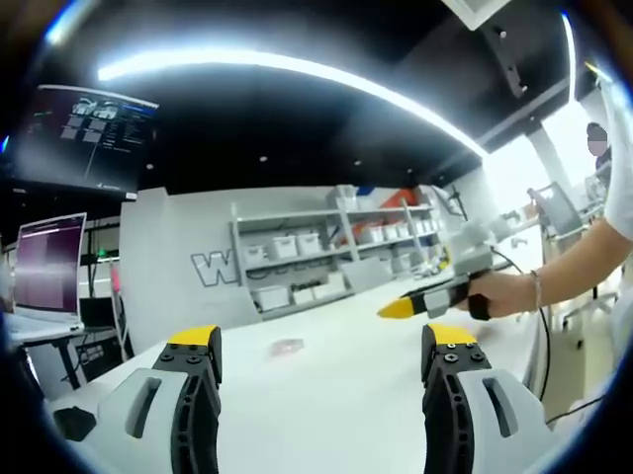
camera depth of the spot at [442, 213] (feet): 15
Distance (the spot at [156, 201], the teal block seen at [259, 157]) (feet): no teal block in this image
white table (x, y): [326, 395]
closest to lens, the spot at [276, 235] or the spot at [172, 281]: spot at [172, 281]
